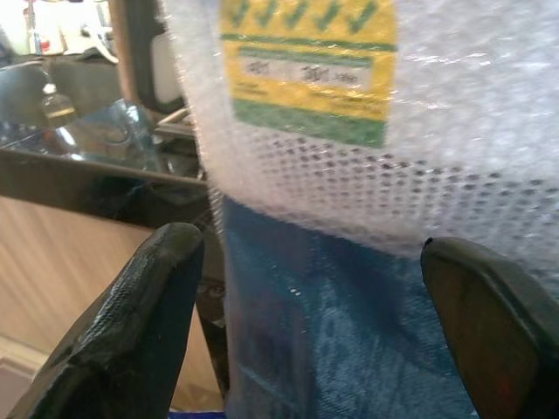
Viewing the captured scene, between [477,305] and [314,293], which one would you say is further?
[314,293]

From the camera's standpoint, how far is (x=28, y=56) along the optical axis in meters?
1.053

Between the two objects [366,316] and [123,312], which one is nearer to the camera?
[123,312]

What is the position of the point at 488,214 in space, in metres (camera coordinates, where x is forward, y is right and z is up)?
(0.159, 0.094, -0.002)

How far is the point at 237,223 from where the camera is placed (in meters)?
0.270

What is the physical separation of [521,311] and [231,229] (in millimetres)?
235

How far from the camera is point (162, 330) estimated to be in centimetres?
6.6

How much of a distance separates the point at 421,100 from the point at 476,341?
0.098 metres

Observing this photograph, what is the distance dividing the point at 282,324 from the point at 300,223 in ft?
0.352

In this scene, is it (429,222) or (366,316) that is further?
(366,316)

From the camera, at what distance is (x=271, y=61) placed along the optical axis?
0.514 feet

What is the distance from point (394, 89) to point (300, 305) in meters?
0.178

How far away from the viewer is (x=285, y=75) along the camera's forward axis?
15.8 cm

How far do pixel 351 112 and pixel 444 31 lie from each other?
4.6cm

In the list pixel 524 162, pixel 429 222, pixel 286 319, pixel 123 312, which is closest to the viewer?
pixel 123 312

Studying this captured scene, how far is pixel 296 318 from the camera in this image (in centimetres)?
27.6

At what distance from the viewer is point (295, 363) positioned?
0.298 metres

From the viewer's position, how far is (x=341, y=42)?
0.453 feet

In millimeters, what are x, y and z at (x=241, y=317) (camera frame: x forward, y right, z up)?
(327, -38, -100)

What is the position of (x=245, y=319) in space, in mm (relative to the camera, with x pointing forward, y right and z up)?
(322, -34, -101)

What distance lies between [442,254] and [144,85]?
33.7 centimetres

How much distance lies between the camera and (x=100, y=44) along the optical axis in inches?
37.35

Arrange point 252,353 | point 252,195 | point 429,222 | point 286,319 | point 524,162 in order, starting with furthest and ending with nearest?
point 252,353, point 286,319, point 252,195, point 429,222, point 524,162
